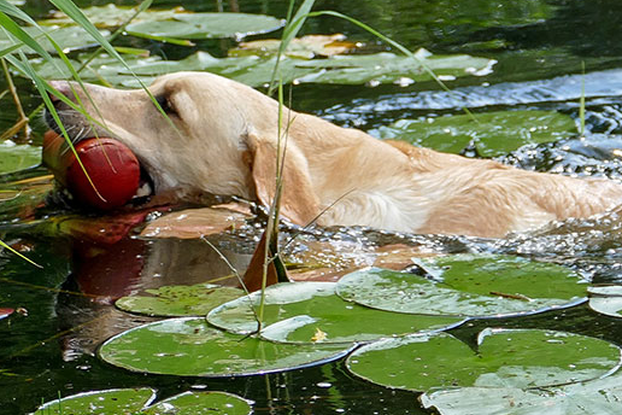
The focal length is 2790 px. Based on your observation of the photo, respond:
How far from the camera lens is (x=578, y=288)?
704 centimetres

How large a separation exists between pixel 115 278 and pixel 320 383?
226 cm

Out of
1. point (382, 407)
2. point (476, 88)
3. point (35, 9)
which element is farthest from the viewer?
point (35, 9)

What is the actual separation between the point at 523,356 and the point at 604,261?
210 centimetres

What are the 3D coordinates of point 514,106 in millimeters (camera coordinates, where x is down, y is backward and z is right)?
(-415, -11457, 836)

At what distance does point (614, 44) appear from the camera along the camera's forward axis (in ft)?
42.2

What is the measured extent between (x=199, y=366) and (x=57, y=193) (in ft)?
11.5

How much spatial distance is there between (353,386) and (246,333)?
648mm

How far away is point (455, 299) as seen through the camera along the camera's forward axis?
6.79m

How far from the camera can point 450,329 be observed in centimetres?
649

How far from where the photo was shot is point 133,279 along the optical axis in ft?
26.1

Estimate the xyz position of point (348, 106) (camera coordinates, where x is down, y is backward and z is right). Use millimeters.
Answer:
(-427, -11822, 161)

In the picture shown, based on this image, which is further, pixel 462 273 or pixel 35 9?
pixel 35 9

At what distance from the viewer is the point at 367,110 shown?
11678 mm

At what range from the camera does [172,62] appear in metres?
11.6

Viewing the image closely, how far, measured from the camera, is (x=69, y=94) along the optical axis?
8984 mm

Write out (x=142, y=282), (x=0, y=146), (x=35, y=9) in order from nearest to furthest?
1. (x=142, y=282)
2. (x=0, y=146)
3. (x=35, y=9)

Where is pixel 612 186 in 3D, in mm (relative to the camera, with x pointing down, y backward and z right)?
(-72, -9427, 1025)

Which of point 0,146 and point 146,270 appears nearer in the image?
point 146,270

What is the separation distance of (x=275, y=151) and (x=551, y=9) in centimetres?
513

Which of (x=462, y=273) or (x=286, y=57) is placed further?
(x=286, y=57)

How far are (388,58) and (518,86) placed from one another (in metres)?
0.59

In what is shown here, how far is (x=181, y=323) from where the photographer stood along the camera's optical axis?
6.58 m
